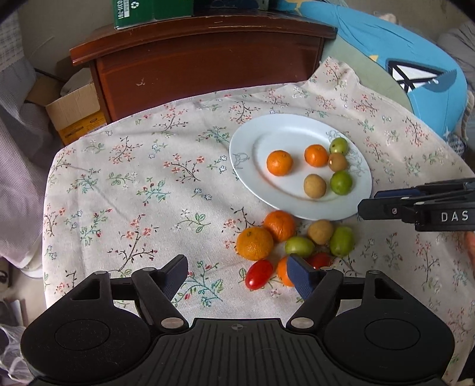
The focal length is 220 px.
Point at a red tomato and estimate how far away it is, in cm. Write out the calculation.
Position in the image: (259, 272)
Opposite edges: (246, 286), (270, 262)
Size in the image = √((270 − 246)² + (286 − 262)²) = 34 px
Physical size ≈ 3.0 cm
Distance from the camera = focal length × physical size ÷ size in the image = 220 × 3.0 ÷ 34 = 19.4 cm
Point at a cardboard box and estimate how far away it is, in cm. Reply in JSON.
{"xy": [74, 114], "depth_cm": 35.0}
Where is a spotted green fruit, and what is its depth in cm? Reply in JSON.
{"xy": [338, 145], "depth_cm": 28.5}
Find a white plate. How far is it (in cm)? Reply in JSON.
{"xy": [291, 133], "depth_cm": 32.6}
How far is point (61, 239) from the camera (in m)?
0.199
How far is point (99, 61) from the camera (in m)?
0.225
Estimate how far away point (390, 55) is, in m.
0.253
